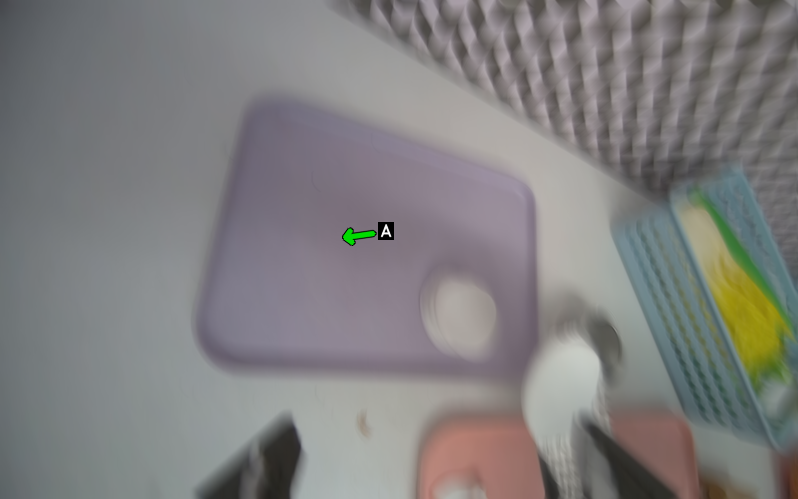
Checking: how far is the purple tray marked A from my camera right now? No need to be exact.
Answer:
approx. 28 centimeters
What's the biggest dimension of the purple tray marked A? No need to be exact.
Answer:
approx. 36 centimeters
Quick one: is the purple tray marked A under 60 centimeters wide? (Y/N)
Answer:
Y
